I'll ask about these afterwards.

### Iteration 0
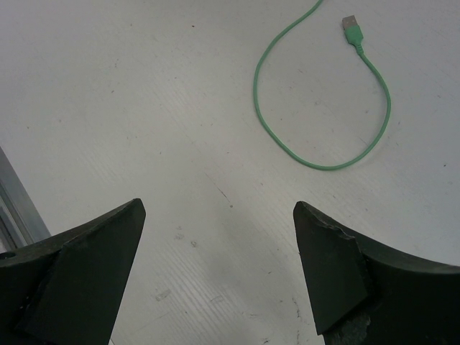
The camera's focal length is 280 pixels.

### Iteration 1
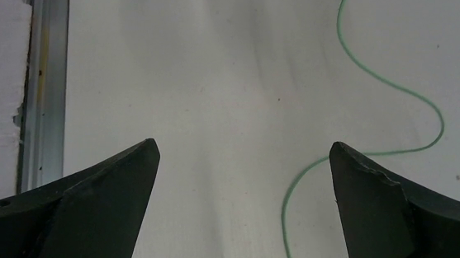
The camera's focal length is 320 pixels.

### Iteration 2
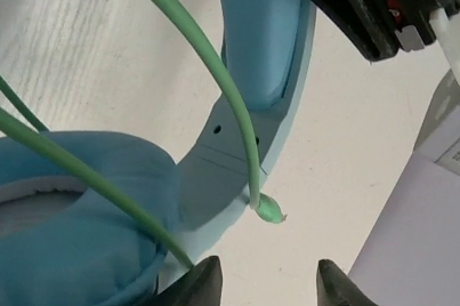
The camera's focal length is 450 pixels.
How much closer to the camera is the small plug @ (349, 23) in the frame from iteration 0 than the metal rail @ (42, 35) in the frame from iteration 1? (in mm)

103 mm

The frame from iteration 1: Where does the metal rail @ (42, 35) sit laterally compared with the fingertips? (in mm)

257 mm left

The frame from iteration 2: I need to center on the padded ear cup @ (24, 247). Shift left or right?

Left

